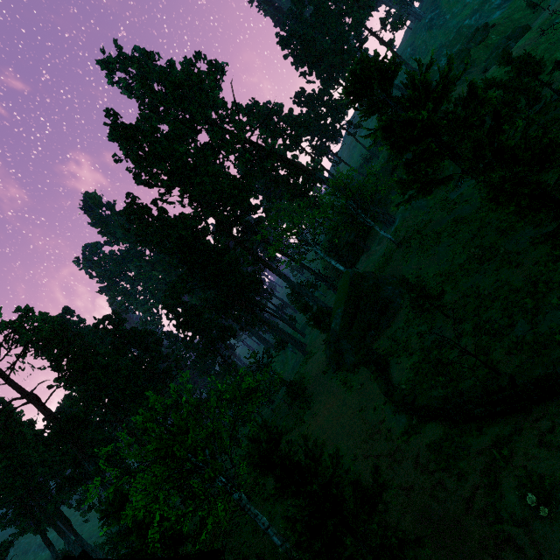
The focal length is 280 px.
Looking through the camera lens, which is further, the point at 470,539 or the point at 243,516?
the point at 243,516

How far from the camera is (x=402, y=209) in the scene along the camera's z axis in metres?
38.6

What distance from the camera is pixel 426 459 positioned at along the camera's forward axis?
10.9 m

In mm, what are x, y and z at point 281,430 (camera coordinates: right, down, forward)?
(37, 4281, 7941)

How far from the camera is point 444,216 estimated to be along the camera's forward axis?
25234mm

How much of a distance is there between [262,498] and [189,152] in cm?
3931

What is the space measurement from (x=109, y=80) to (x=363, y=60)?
50.8 metres

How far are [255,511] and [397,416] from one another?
814 cm

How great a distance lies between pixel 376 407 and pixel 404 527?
7529 mm

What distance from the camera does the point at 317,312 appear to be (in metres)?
26.1

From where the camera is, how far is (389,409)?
1526 centimetres

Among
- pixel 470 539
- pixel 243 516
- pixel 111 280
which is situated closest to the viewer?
pixel 470 539

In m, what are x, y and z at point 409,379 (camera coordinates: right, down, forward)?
(7.07, 5.44, 15.34)

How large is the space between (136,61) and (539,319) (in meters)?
58.4

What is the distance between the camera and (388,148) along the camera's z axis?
16359 mm

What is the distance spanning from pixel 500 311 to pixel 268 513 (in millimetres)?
18607

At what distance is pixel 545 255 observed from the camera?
40.9ft

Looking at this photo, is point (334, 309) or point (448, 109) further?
point (448, 109)

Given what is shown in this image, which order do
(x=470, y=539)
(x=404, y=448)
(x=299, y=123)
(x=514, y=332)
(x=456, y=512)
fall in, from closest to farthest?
(x=470, y=539), (x=456, y=512), (x=514, y=332), (x=404, y=448), (x=299, y=123)

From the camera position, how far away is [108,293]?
76.8m

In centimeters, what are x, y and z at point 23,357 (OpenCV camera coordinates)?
(-3815, 1150, 4159)

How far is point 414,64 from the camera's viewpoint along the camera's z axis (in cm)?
6912

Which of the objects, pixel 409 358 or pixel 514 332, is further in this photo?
pixel 409 358
